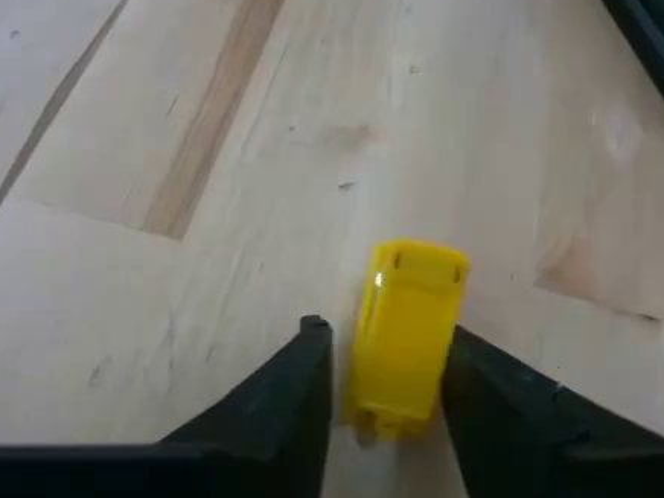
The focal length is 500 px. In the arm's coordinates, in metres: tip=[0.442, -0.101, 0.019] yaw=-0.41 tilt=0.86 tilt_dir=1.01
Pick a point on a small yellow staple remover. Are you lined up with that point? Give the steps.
Small yellow staple remover: at (407, 308)
Going straight down, the gripper lands at: (388, 343)
Offset right in the picture ≈ 0.002 m
Offset up in the picture ≈ 0.004 m
Picture right, in the arm's axes = (cos(yaw), sin(yaw)) = (cos(-0.41), sin(-0.41)) = (0.917, -0.399)
Picture up, in the arm's axes = (-sin(yaw), cos(yaw)) = (0.399, 0.917)
Move = offset right × picture right + offset up × picture up = 0.002 × (0.917, -0.399) + 0.004 × (0.399, 0.917) = (0.003, 0.003) m
Goal = tip + move = (0.442, -0.101) + (0.003, 0.003) = (0.445, -0.098) m
Length of the move = √(0.003² + 0.003²) = 0.004 m
Lined up (within 0.02 m)? 0.004 < 0.02, so yes
